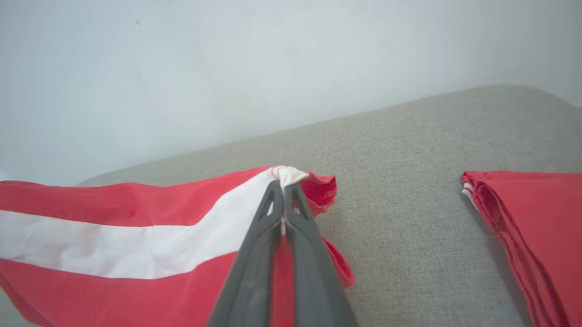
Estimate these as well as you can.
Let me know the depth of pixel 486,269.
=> The depth is 176 millimeters.
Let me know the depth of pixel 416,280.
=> The depth is 186 millimeters.
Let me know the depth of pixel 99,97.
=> The depth is 562 millimeters.
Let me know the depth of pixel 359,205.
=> The depth is 250 millimeters.
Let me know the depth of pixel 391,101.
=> The depth is 525 millimeters.
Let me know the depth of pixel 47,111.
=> The depth is 595 millimeters.
